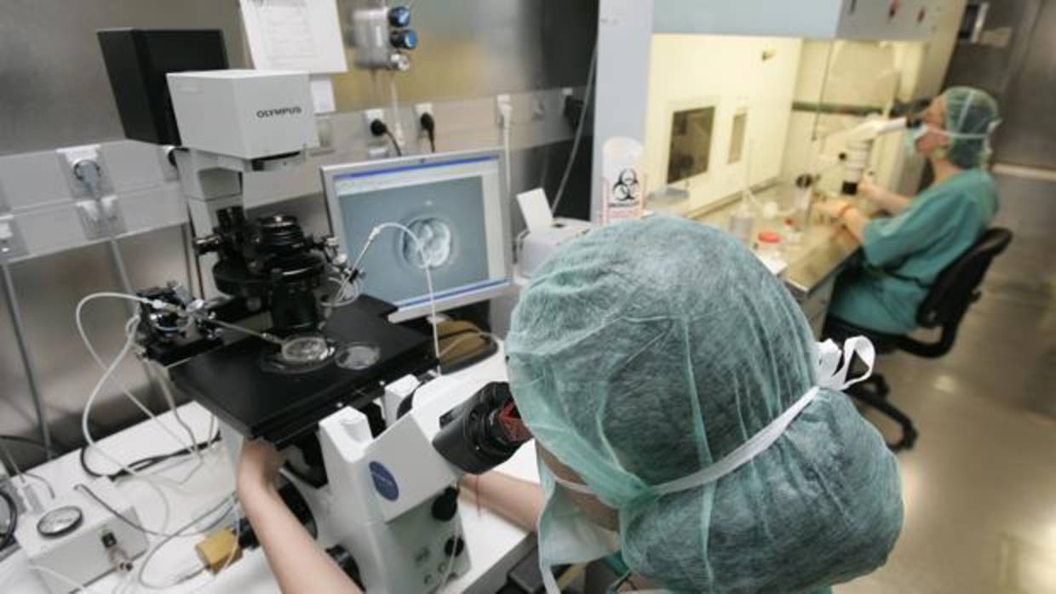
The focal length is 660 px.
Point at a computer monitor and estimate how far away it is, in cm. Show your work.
Location: (432, 215)
Edges: (324, 188), (513, 258)
Size in pixels = sqrt((513 - 324)**2 + (258 - 188)**2) = 202 px
Physical size ~ 37.7 cm
Distance from the camera = focal length * physical size / size in pixels = 660 * 37.7 / 202 = 123.2 cm
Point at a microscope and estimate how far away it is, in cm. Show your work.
Location: (865, 146)
Edges: (840, 192), (907, 116)
Size in pixels = sqrt((907 - 840)**2 + (192 - 116)**2) = 101 px
Physical size ~ 31.2 cm
Distance from the camera = focal length * physical size / size in pixels = 660 * 31.2 / 101 = 203.9 cm
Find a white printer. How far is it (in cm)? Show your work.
Location: (542, 231)
Edges: (529, 277), (545, 192)
Size in pixels = sqrt((545 - 529)**2 + (277 - 192)**2) = 86 px
Physical size ~ 19.4 cm
Distance from the camera = focal length * physical size / size in pixels = 660 * 19.4 / 86 = 148.9 cm
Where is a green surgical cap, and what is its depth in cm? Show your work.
Location: (971, 123)
Edges: (969, 87), (969, 168)
Size in pixels = 168 - 87 = 81 px
Physical size ~ 21.9 cm
Distance from the camera = focal length * physical size / size in pixels = 660 * 21.9 / 81 = 178.4 cm
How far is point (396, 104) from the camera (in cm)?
141.6
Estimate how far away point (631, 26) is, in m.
1.455
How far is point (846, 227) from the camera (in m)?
1.998
